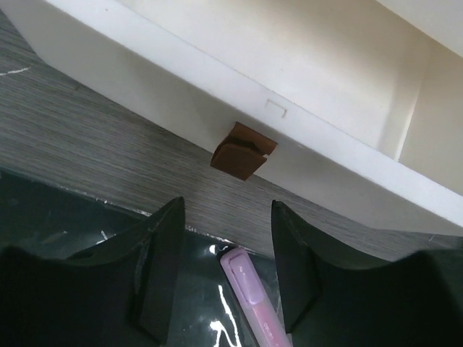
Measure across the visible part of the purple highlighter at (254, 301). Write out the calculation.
Real size ≈ 2.2 cm
Edge pixels: (242, 307), (267, 295)
Size in the image = √((267 − 242)² + (307 − 295)²) = 28 px
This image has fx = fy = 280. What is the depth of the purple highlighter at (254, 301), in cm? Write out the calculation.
Distance = focal length × real size ÷ size in the image = 280 × 2.2 ÷ 28 = 22.0 cm
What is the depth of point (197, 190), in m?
0.248
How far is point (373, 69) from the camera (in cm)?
20.4
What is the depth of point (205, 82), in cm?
10.3
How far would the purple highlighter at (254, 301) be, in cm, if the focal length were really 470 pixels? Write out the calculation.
Distance = focal length × real size ÷ size in the image = 470 × 2.2 ÷ 28 = 36.9 cm
